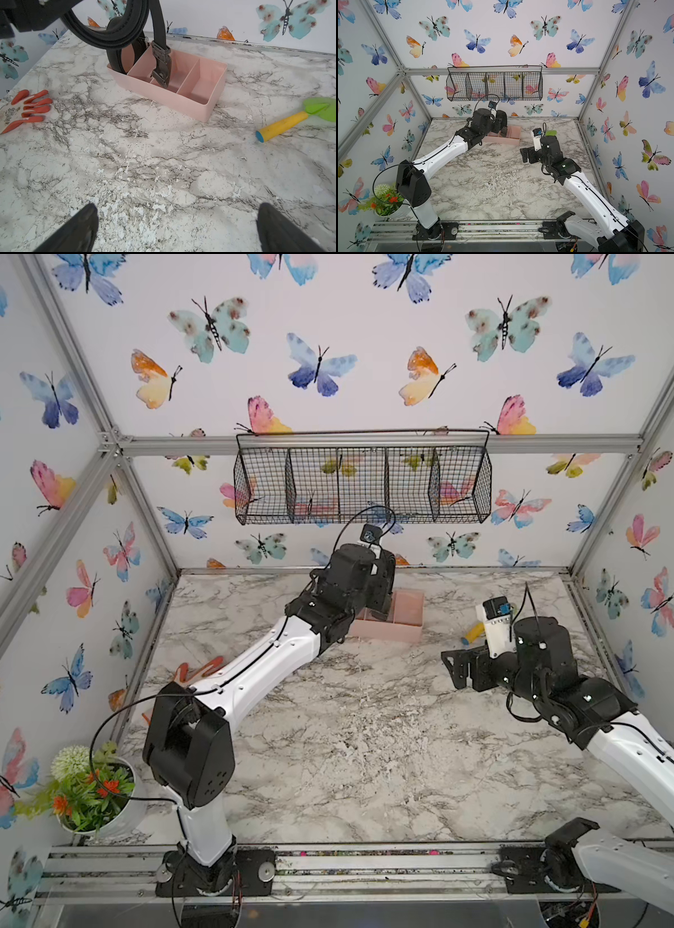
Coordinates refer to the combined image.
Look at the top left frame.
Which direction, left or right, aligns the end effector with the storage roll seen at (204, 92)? right
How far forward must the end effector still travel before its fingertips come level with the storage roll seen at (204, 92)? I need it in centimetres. ~34.6 cm
